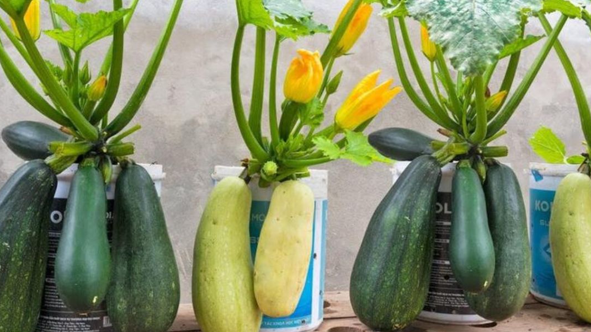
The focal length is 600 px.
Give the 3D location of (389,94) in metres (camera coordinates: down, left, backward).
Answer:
(-0.09, -0.11, -0.71)

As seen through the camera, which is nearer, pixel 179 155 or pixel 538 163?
pixel 538 163

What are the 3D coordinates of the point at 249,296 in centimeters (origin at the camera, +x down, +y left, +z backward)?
(15, 5, -67)

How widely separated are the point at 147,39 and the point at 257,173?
661 millimetres

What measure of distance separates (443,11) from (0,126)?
0.92m

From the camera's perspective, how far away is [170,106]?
130 centimetres

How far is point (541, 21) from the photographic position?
34.5 inches

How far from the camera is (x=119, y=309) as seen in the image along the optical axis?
605mm

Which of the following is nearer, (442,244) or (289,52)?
(442,244)

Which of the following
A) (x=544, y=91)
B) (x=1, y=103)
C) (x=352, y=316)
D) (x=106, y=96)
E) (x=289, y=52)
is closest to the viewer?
(x=106, y=96)

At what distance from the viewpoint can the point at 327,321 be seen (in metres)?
0.82

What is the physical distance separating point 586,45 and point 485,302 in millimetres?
1293

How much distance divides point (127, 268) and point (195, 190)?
27.8 inches

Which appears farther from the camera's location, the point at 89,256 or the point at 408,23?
the point at 408,23

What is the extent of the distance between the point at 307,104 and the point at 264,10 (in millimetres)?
132

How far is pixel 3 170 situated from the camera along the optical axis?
1.18 metres

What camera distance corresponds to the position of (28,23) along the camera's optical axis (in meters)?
0.70

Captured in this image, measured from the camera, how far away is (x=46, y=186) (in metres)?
0.61

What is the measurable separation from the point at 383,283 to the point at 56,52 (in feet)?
2.80

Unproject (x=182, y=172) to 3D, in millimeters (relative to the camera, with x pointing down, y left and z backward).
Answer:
(15, 246, -1308)

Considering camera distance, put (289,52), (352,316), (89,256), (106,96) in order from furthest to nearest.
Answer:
(289,52)
(352,316)
(106,96)
(89,256)

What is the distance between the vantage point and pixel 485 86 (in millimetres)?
791

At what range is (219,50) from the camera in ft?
4.38
